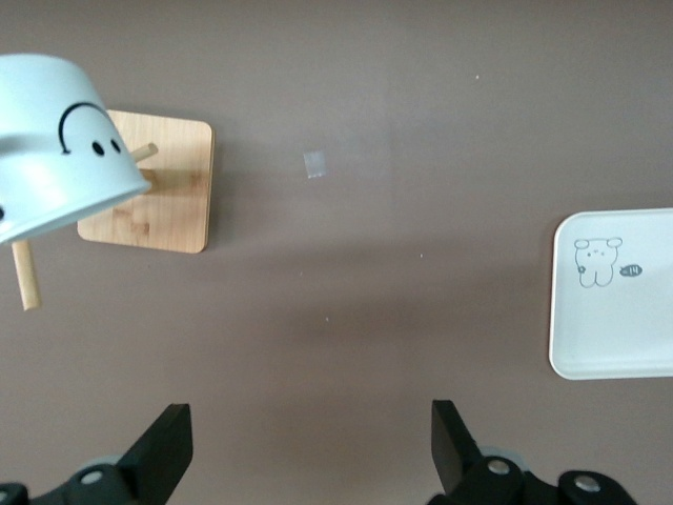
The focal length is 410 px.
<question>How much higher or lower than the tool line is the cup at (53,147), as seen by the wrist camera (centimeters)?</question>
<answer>up by 11.8</answer>
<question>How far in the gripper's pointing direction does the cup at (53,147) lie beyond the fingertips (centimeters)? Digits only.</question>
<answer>7.2</answer>
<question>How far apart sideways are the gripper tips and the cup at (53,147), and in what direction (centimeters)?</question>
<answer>left by 15.1</answer>
